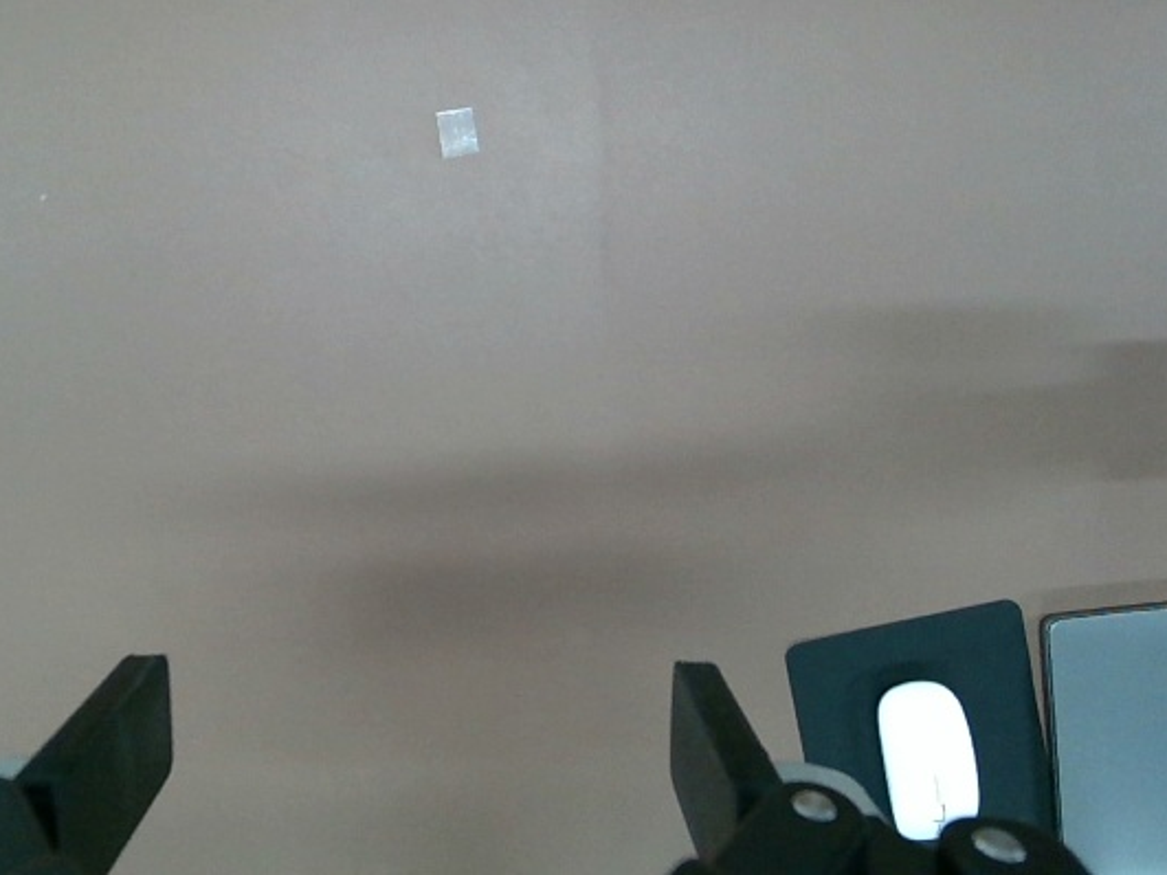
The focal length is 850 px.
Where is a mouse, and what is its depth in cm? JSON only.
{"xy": [924, 755], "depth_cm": 57.0}
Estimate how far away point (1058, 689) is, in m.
0.57
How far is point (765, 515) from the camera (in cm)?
57.3
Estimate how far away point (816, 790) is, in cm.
10.6
